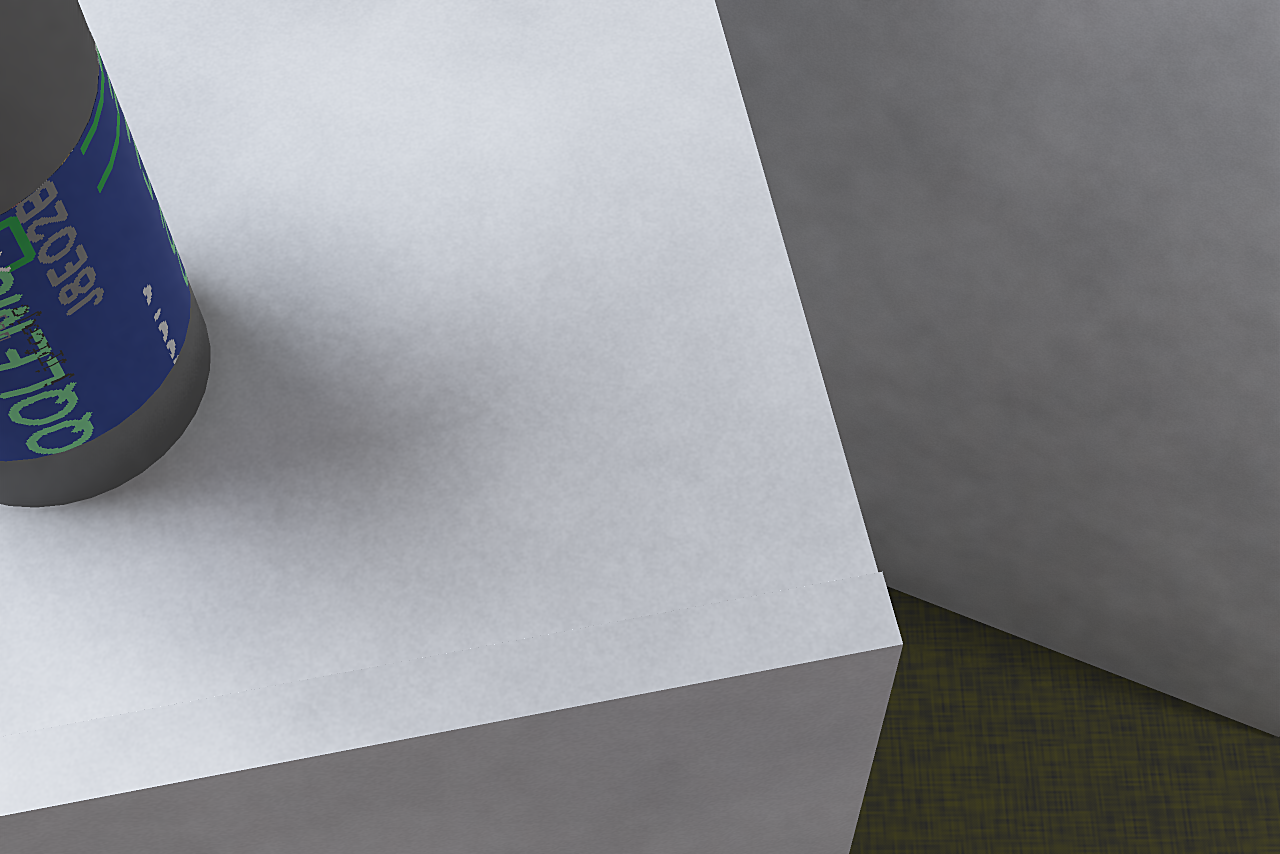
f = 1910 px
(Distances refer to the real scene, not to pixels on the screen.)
Question: Could you work out the distance between the spot at column 782, row 197 and the spot at column 1214, row 581?
Answer: 26.3 cm.

Question: For the spot at column 71, row 184 and the spot at column 372, row 793, which is farther from the camera?
Answer: The spot at column 372, row 793.

Question: Give me the direct distance from the spot at column 1189, row 438 to the spot at column 372, row 793.
Answer: 51.4 cm.

Question: How much distance separates the camera from the spot at column 551, row 825?
Answer: 31.9 cm.

Question: Report the depth value at the spot at column 1189, row 438.
Answer: 73.5 cm.

Question: Please verify whether the lens is less than 20 cm from the spot at column 95, row 370. Return a boolean.
Answer: False

Question: Depth reading at the spot at column 1214, row 581?
Answer: 81.4 cm.

